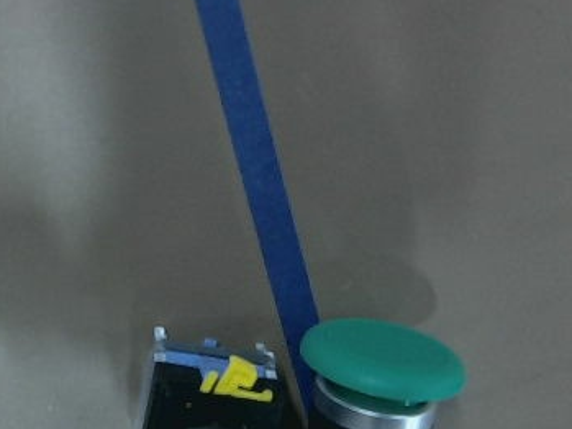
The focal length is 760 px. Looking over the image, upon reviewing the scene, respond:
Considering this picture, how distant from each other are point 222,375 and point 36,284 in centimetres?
5.5

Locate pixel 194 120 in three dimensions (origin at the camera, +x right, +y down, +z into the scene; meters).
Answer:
(-0.023, -0.023, 0.186)

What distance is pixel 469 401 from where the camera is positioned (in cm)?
21.8

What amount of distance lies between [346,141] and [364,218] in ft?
0.068

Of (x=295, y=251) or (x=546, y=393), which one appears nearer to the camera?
(x=295, y=251)

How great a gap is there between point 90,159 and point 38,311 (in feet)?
0.138

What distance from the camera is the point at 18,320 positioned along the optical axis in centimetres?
18.8

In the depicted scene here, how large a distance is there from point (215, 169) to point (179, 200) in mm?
12

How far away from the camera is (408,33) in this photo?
0.192 m

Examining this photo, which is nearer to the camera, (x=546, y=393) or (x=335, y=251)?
(x=335, y=251)

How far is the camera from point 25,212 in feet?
0.600

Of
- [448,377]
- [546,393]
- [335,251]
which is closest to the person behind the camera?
[448,377]

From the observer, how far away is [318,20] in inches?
7.35

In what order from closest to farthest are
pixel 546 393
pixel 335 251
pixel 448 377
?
1. pixel 448 377
2. pixel 335 251
3. pixel 546 393

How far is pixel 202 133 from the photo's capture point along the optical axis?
7.37 inches

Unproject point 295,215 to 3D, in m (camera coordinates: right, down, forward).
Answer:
(0.002, 0.000, 0.196)

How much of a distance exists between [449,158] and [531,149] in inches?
0.84

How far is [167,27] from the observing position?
180 millimetres

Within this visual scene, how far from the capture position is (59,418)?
196 millimetres

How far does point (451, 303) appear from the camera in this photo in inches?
8.27

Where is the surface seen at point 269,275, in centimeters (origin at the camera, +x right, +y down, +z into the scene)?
(-0.4, 1.6, 19.9)

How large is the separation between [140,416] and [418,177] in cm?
9.4

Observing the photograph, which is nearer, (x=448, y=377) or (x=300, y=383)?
(x=448, y=377)
